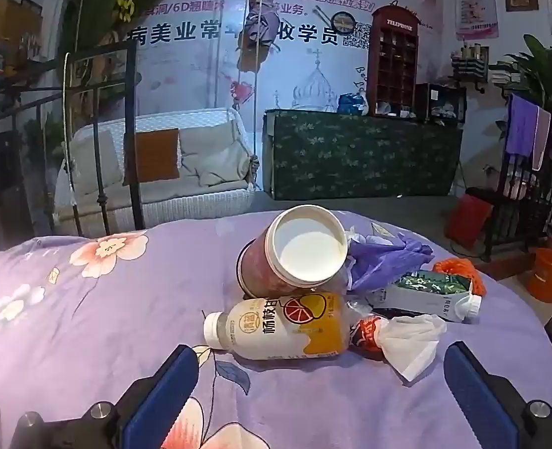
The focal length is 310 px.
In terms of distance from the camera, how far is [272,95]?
2654 mm

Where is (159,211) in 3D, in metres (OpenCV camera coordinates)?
(-0.591, -0.075, 1.467)

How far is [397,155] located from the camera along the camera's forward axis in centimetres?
260.8

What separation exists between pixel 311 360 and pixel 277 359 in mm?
34

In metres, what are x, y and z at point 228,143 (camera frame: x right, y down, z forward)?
(-0.305, -0.501, 1.839)

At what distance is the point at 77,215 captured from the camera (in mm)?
925

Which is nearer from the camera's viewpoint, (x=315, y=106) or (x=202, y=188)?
(x=202, y=188)

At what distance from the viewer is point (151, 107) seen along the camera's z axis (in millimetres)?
2441

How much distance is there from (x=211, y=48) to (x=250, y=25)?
17.73 inches

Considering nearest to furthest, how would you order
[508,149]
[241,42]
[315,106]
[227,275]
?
[227,275]
[508,149]
[241,42]
[315,106]

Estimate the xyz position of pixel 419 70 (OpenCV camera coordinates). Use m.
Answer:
(1.488, -1.749, 2.792)

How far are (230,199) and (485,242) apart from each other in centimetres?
146.4

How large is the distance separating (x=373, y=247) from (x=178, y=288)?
26.7 cm

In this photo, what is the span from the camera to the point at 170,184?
5.475 feet

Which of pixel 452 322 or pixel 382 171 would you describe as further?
pixel 382 171

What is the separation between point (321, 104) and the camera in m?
2.780

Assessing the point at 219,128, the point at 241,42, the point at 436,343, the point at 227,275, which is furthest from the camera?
the point at 241,42

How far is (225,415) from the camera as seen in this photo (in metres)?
0.214

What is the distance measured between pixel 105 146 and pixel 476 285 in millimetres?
2062

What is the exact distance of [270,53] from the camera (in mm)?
2507

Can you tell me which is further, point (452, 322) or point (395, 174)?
point (395, 174)

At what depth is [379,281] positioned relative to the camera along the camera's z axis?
1.031 ft

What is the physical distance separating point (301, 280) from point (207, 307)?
0.184 m
